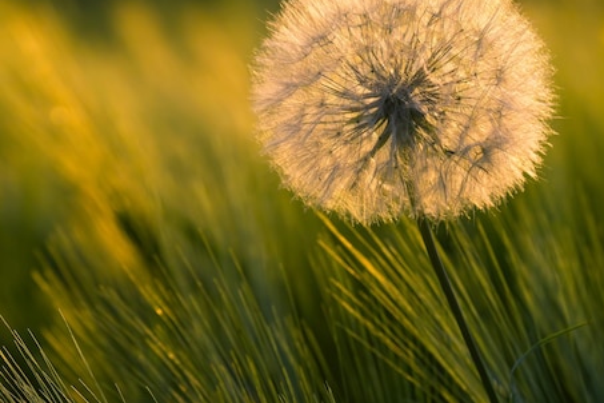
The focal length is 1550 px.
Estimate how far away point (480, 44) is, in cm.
41.0
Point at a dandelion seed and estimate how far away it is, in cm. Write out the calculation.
Position in the image: (403, 92)
Edges: (254, 82), (552, 100)
Apparent span = √((552 − 254)² + (100 − 82)²) = 299 px
Physical span ≈ 7.8 cm
Depth = focal length × physical span / apparent span = 1550 × 7.8 / 299 = 40.4 cm
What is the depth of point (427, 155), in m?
0.40
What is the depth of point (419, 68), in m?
0.41
